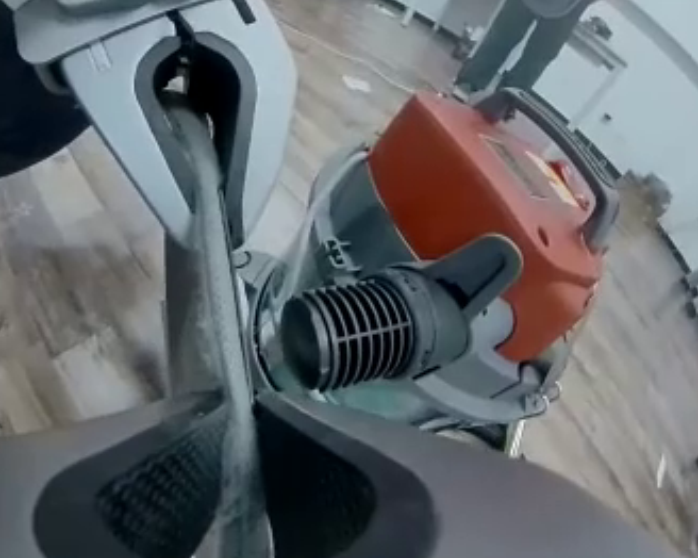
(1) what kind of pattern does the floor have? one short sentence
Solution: it has a wood-look plank pattern in greys and browns.
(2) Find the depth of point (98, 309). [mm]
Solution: 406 mm.
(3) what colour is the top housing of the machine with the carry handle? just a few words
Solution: orange-red
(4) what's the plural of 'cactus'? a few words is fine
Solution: cacti or cactuses
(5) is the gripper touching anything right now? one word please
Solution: yes
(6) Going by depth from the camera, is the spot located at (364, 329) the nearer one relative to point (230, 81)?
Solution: No.
